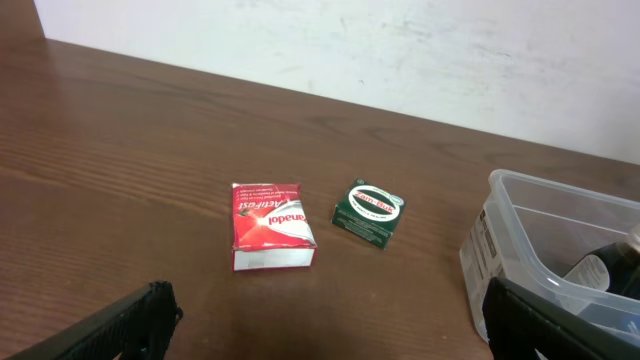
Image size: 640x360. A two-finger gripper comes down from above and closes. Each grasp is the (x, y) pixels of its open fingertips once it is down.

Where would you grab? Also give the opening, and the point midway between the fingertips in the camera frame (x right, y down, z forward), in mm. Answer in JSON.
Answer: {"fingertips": [[334, 201], [404, 234]], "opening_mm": 83, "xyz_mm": [50, 39, 352]}

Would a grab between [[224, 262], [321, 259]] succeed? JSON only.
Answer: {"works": true}

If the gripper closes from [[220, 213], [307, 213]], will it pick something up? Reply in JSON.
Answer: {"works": true}

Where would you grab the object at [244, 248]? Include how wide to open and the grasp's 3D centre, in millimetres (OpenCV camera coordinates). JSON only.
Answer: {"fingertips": [[217, 215], [309, 221]], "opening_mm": 89, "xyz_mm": [-57, 37, 320]}

